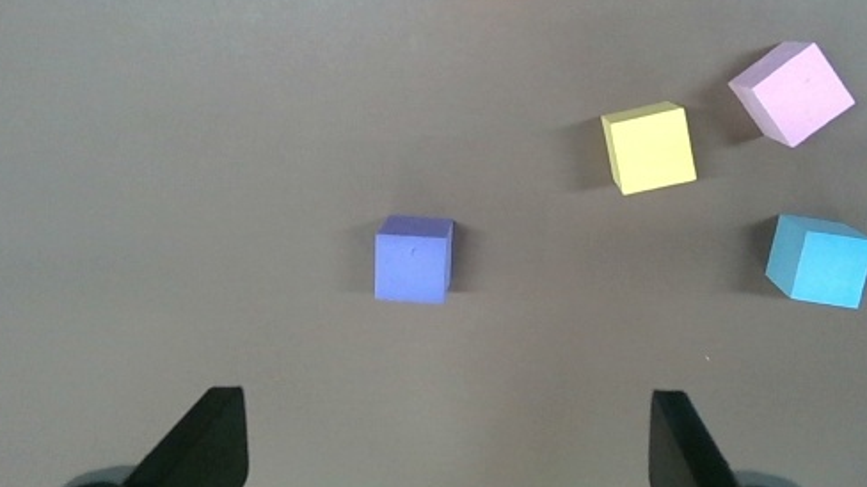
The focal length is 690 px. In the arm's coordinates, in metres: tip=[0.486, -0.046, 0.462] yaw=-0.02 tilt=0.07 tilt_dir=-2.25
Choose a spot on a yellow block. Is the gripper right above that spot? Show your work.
Yellow block: at (649, 139)
Going straight down, the gripper lands at: (502, 162)
Gap right in the picture: about 0.120 m
Gap up in the picture: about 0.026 m
Picture right, in the arm's axes = (cos(yaw), sin(yaw)) = (cos(-0.02), sin(-0.02)) = (1.000, -0.020)
Picture up, in the arm's axes = (-sin(yaw), cos(yaw)) = (0.020, 1.000)
Move = gap right * picture right + gap up * picture up = 0.120 * (1.000, -0.020) + 0.026 * (0.020, 1.000) = (0.121, 0.024) m
Goal = tip + move = (0.486, -0.046) + (0.121, 0.024) = (0.607, -0.022) m
Distance to move = sqrt(0.121^2 + 0.024^2) = 0.123 m
Lined up (within 0.02 m)? 0.123 >= 0.02, so no
